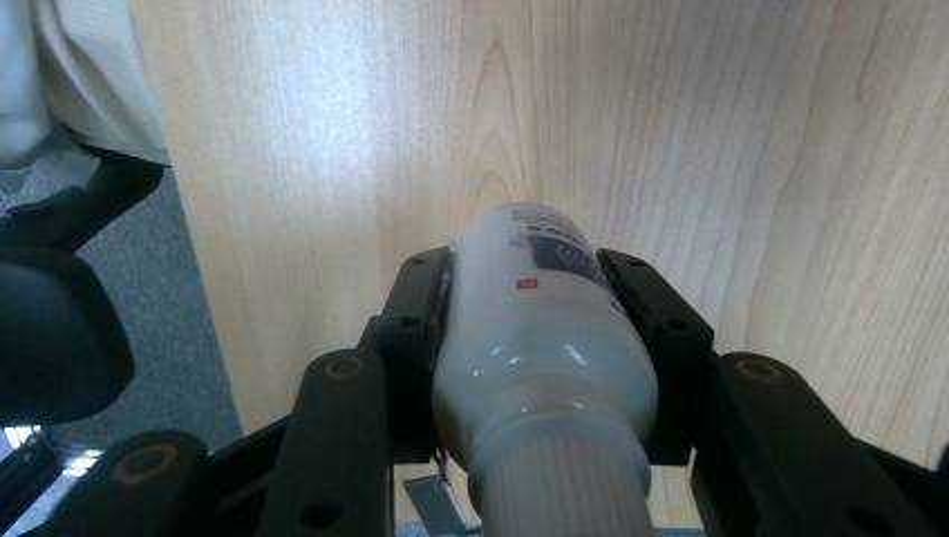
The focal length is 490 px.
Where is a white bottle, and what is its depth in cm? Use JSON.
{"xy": [545, 397], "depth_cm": 6.2}
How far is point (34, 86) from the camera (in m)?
0.211
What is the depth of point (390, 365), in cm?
7.6
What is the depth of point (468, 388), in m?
0.068
